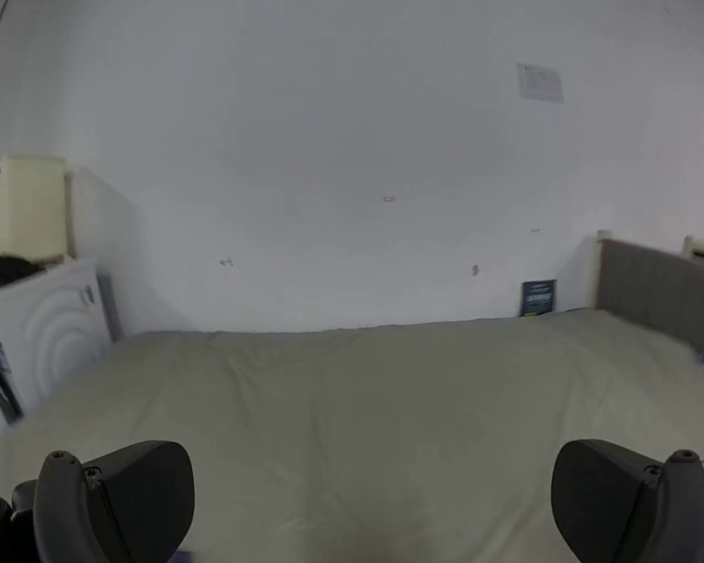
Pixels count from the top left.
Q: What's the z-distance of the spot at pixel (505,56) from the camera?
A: Roughly 102.2 cm.
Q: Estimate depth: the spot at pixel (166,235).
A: Roughly 115.3 cm.
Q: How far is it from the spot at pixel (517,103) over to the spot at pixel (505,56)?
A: Roughly 22.0 cm.
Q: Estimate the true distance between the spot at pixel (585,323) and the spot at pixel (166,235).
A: Roughly 174.5 cm.
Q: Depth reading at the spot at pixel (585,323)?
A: Roughly 107.0 cm.
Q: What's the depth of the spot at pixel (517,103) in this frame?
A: Roughly 107.1 cm.
